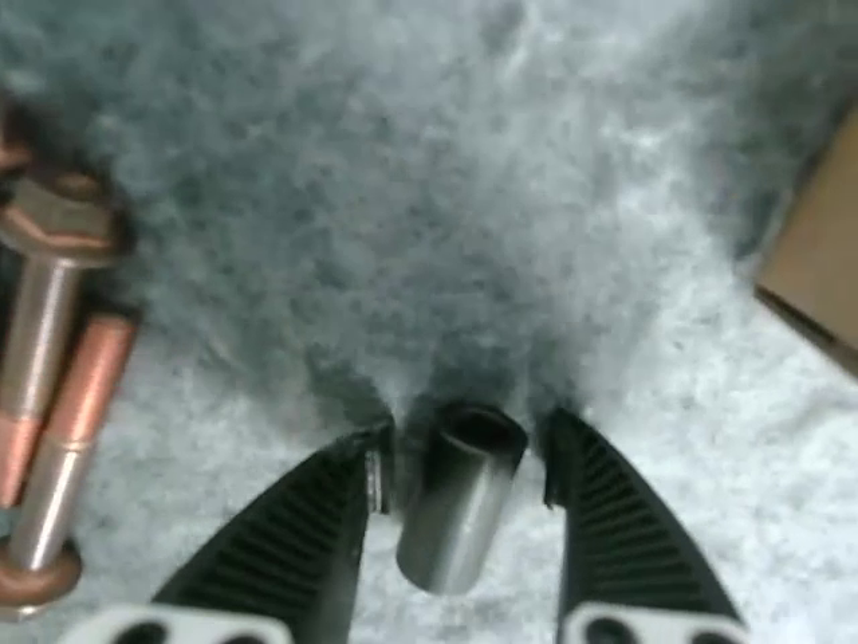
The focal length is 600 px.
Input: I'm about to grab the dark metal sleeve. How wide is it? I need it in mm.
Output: 15 mm.
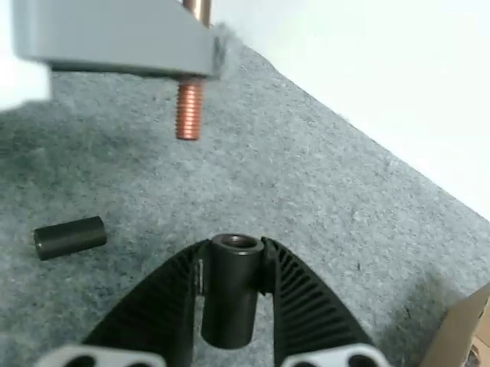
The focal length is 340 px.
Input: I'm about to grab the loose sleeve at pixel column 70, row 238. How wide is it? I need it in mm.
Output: 17 mm.
